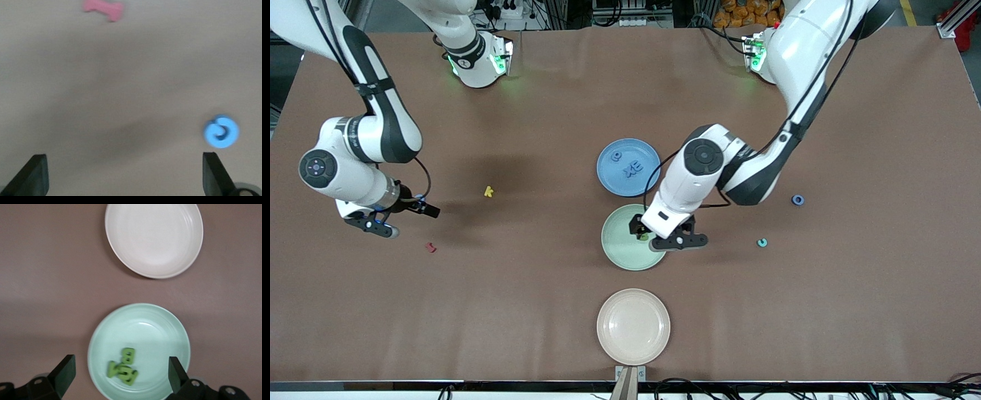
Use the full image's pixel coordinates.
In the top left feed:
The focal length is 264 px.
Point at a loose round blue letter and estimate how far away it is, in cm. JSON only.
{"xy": [221, 131], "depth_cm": 25.9}
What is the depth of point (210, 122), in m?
0.262
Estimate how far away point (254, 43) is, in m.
0.250
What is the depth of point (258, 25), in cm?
24.7
